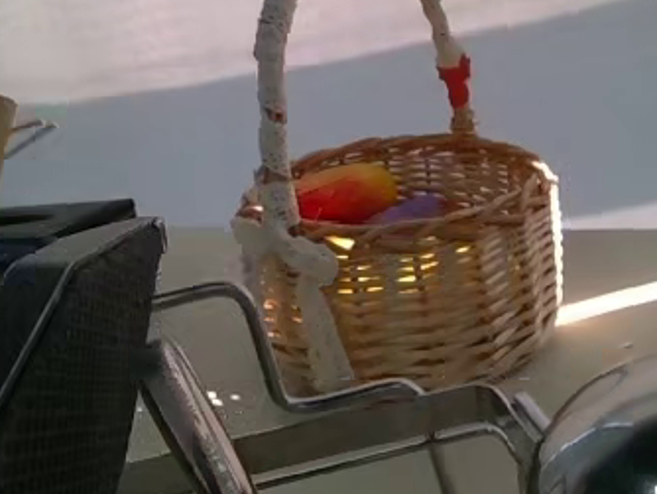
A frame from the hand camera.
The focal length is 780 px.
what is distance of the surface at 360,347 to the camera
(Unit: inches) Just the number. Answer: 16.3
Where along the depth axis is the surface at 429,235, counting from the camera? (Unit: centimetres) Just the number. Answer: 40.6
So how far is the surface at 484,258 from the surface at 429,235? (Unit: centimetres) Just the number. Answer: 4.2
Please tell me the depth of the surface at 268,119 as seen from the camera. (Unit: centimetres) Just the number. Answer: 43.2
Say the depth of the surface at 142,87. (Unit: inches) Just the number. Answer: 38.7
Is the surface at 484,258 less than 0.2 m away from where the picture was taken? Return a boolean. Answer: false
